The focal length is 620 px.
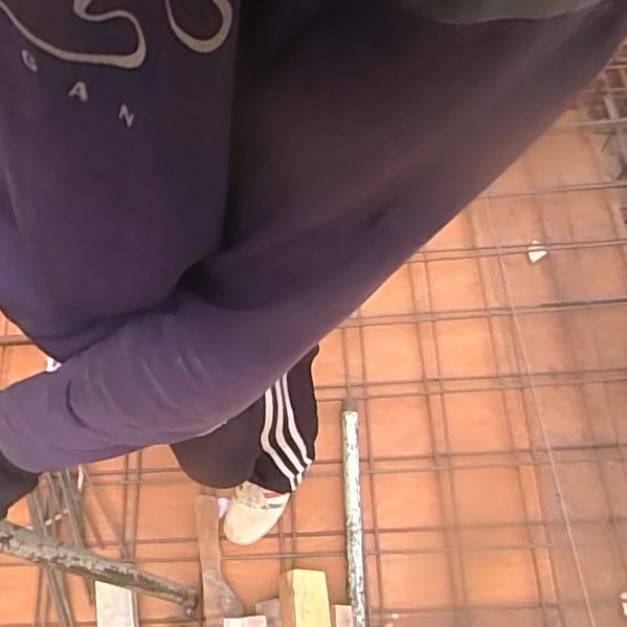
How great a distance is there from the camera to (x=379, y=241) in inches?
9.50

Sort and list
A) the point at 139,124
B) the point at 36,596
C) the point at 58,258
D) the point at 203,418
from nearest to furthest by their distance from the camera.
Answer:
the point at 139,124, the point at 58,258, the point at 203,418, the point at 36,596

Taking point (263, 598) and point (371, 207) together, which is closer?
point (371, 207)

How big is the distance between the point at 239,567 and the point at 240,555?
0.025 metres

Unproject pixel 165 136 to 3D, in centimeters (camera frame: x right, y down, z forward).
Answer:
(-5.2, -6.2, 22.4)

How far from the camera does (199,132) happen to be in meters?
0.216

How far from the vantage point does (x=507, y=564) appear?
1138mm

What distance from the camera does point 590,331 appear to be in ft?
4.509

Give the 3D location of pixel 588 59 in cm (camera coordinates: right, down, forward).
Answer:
(7.4, -6.8, 18.4)

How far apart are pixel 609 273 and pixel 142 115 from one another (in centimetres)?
143.9

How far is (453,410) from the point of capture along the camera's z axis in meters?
1.316

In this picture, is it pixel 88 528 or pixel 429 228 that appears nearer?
pixel 429 228

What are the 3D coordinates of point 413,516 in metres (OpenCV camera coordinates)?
(0.193, 0.391, 1.168)

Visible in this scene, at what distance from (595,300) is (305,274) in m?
1.325

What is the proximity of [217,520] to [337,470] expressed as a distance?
0.253m

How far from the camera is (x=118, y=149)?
0.781ft

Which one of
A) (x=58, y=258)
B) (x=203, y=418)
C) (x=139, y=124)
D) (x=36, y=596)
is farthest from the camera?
(x=36, y=596)

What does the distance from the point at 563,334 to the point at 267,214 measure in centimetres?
124.9

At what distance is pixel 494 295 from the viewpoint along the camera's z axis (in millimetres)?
1393

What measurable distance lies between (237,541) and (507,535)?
0.508 meters

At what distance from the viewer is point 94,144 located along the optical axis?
0.784ft

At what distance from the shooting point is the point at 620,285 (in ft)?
4.757
